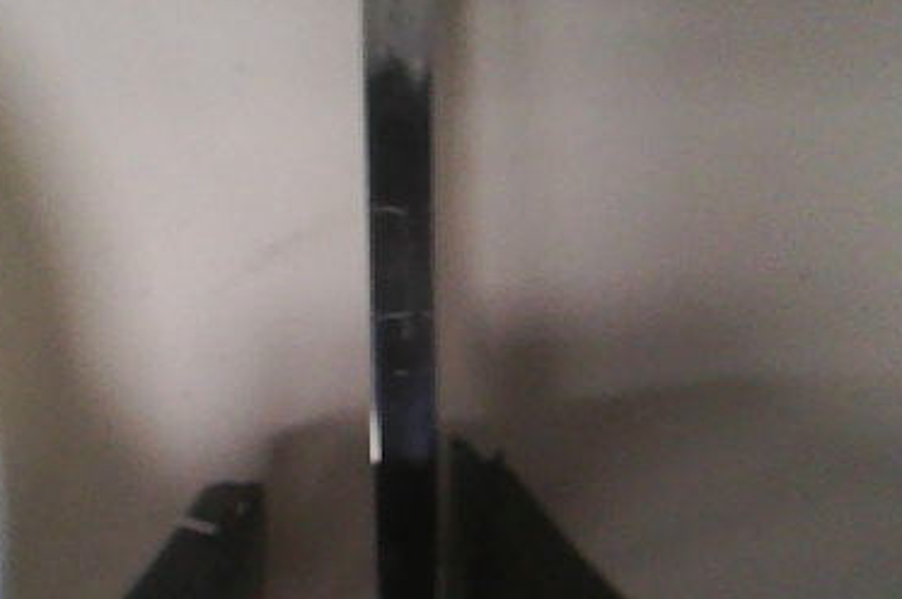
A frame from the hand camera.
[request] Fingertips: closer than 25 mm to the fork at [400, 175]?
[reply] no
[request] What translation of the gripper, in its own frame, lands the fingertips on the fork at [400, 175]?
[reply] 3 mm right; 34 mm up; 21 mm forward
